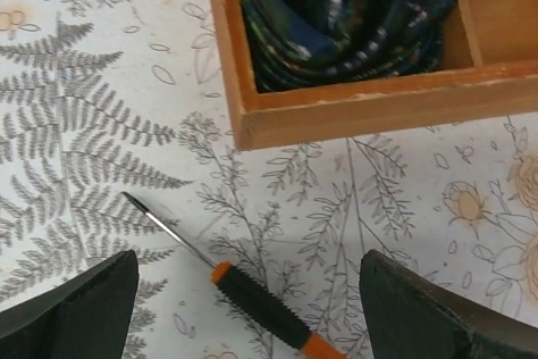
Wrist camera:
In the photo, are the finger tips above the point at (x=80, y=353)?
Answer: Yes.
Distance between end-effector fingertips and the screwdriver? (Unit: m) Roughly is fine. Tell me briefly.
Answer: I'd put it at 0.03 m.
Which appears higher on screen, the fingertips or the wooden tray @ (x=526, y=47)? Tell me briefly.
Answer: In the image, the wooden tray @ (x=526, y=47) appears higher than the fingertips.
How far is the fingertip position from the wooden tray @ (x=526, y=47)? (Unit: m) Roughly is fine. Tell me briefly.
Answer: About 0.17 m straight-line.
